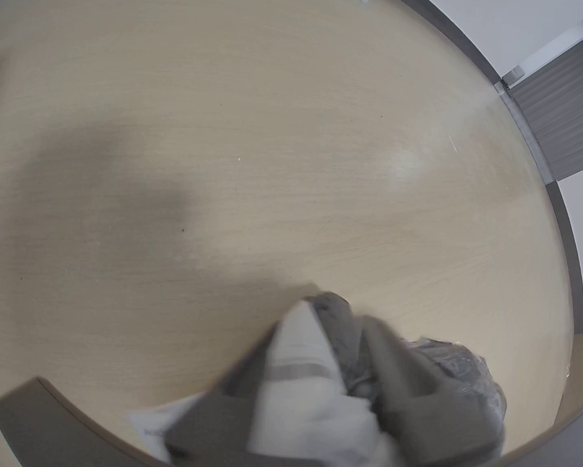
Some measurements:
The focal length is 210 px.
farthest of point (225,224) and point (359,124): point (359,124)
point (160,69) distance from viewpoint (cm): 11
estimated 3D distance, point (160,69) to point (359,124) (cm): 16
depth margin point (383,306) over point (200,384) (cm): 4
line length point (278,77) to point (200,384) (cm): 20
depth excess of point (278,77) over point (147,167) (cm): 4
